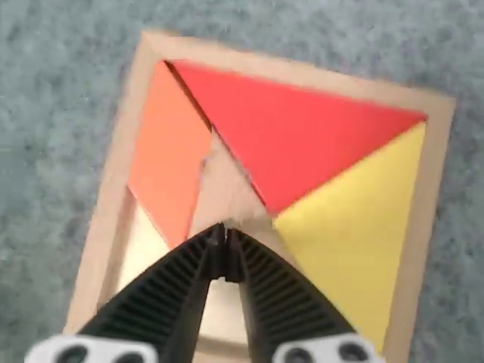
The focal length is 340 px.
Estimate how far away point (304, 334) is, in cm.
7.9
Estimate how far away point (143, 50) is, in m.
0.137
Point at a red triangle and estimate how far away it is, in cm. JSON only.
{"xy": [296, 144], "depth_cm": 13.4}
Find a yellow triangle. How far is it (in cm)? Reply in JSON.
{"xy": [362, 241], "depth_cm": 13.0}
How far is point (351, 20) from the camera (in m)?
0.139
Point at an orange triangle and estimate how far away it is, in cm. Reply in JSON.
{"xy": [170, 166], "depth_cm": 13.3}
